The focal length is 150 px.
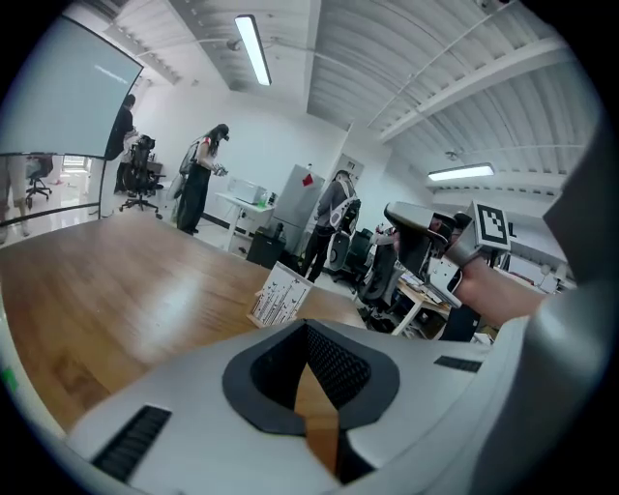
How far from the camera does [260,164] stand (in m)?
2.459

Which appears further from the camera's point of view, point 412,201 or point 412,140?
point 412,201

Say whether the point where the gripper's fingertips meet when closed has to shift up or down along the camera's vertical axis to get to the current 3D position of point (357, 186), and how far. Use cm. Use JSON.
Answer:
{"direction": "up", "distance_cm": 111.5}

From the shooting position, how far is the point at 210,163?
151.0 cm

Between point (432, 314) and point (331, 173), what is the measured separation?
2.943 metres

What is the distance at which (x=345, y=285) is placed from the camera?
264.7cm

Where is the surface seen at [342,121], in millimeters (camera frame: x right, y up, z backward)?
(727, 2454, -2362)

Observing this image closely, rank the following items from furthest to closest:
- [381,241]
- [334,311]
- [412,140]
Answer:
[412,140]
[381,241]
[334,311]

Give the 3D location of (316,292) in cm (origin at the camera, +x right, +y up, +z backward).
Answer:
(4.0, -19.0, -55.3)

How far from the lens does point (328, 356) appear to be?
0.251 feet

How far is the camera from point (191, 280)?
12.15 inches

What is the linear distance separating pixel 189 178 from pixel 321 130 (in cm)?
243.1

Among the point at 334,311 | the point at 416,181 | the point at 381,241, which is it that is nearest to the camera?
the point at 334,311

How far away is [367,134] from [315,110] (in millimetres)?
1111

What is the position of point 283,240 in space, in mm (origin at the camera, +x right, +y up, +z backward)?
(-301, 50, -1925)

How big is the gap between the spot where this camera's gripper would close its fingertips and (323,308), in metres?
0.392

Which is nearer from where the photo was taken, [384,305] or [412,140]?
[384,305]

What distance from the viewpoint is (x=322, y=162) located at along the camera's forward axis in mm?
2542

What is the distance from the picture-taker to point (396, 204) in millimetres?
202

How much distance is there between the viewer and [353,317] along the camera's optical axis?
473mm

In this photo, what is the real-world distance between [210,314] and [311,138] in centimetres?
306.7

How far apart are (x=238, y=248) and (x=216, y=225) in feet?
2.866

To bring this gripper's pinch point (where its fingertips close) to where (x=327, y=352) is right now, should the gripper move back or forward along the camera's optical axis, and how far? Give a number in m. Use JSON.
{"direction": "back", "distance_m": 0.033}

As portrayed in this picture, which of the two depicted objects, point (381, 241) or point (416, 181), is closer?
point (381, 241)

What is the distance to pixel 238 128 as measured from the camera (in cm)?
222.6

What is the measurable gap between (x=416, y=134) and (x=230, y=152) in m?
3.337

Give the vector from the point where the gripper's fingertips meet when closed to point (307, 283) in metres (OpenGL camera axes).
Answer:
(-0.007, -0.027, -0.179)
